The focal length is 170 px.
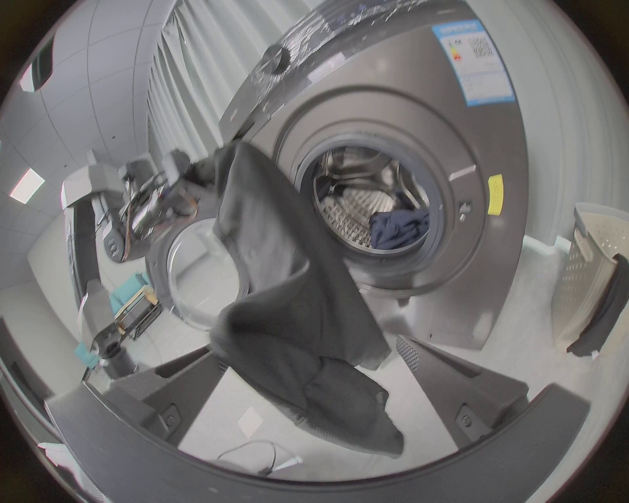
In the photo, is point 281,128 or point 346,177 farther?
point 346,177

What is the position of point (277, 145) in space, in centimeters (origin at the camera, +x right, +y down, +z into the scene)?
(-7.9, -22.8, 32.9)

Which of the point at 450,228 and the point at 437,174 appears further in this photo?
the point at 450,228

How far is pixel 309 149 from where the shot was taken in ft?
0.97

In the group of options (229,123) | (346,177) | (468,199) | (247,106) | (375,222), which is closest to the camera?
(468,199)

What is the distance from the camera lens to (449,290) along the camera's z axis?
28.9 centimetres

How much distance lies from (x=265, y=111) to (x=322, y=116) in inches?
5.00

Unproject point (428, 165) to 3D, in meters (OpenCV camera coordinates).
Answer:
(0.164, -0.123, 0.200)

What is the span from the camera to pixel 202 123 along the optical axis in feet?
3.18

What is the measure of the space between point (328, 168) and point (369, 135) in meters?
0.44

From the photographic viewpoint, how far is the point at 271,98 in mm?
248

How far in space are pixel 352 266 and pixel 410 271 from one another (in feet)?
0.49

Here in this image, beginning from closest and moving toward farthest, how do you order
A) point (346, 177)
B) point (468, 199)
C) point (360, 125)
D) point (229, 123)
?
point (468, 199), point (360, 125), point (229, 123), point (346, 177)

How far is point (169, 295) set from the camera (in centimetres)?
38.3

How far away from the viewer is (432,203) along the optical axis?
0.742ft

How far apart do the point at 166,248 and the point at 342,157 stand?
2.085 feet

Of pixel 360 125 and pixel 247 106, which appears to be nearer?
pixel 360 125

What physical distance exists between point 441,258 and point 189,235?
0.56 meters

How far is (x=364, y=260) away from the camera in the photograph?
0.45 m

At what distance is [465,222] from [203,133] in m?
1.63

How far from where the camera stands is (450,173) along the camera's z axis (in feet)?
0.61

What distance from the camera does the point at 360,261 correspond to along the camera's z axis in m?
0.45

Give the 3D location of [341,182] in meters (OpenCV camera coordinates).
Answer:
(0.107, -0.266, 0.636)
